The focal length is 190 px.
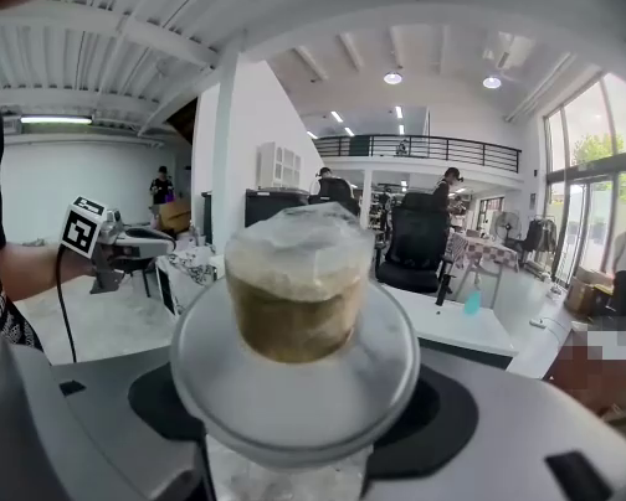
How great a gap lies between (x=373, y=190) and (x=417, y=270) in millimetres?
6178

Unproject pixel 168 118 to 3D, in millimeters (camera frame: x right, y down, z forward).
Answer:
(-2507, -2349, 2336)

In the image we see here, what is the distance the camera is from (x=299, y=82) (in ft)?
19.089

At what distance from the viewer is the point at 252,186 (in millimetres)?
2990

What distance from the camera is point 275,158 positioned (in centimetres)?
287.1

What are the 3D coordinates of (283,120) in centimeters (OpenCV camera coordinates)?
(-54.3, -257.3, 324.4)

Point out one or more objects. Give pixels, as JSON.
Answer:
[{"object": "clear bottle", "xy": [293, 361]}]

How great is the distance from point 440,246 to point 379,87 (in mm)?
7224

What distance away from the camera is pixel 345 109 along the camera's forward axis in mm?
6200

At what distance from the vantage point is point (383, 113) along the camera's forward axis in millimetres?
6470

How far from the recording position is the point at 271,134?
3035 millimetres

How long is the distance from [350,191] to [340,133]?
281.36 inches

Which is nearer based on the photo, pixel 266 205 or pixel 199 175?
pixel 266 205

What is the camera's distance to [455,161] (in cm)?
517.8

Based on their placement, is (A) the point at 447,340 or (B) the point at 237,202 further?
(B) the point at 237,202

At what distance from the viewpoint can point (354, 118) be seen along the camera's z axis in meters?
6.799

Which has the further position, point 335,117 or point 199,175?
point 335,117

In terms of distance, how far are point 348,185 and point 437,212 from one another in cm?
93.5
